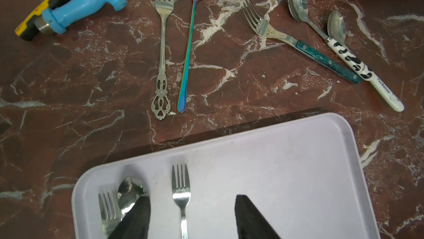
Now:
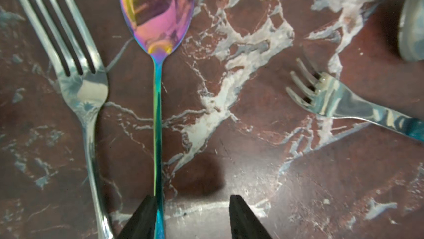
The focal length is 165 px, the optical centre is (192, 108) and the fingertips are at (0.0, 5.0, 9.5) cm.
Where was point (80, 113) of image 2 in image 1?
[161, 15]
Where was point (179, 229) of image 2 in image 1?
[194, 74]
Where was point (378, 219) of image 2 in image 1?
[289, 90]
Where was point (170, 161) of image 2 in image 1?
[194, 42]
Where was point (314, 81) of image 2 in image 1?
[257, 20]
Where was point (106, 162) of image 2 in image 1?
[167, 37]
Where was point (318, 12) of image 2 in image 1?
out of view
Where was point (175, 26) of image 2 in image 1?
out of view
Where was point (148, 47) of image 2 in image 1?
out of view
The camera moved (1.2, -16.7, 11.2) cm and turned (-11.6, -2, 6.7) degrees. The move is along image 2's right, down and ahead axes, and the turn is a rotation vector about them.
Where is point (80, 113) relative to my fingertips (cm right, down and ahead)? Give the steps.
Match in image 1: (161, 15)
Lens distortion: small, but non-square pixels can throw off triangulation
Depth by eye: about 9.6 cm
Right of the camera = (x - centre x) * depth / focal length = (80 - 192) * 9.6 / 165 = -6.5 cm
Down from the camera = (y - centre y) * depth / focal length = (113 - 108) * 9.6 / 165 = 0.3 cm
Offset = (right, down, depth) - fingertips = (-6.5, 0.3, 9.6) - (0.0, 5.0, 9.5) = (-6.5, -4.7, 0.1) cm
If I closed now, would that point be between the fingertips? no
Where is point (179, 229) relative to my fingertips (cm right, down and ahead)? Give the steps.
Match in image 1: (194, 74)
Lens distortion: small
Without the rotation = (194, 74) rotated by (11.6, 2, -6.7) degrees = (194, 37)
Shift in y = 37 - 229 = -192 px
Pixels from centre = 37 - 108 = -71 px
Depth = (focal length * move down - pixels from centre * move ahead) / shift = (165 * (-16.7) - (-71) * 11.2) / (-192) = (-2755.5 - (-795.2)) / (-192) = -1960.3 / (-192) = 10.2 cm
Right of the camera: about -0.8 cm
Down from the camera: about 7.0 cm
Offset = (right, down, depth) - fingertips = (-0.8, 7.0, 10.2) - (0.0, 5.0, 9.5) = (-0.8, 2.0, 0.7) cm
If I closed now, would that point be between the fingertips? no
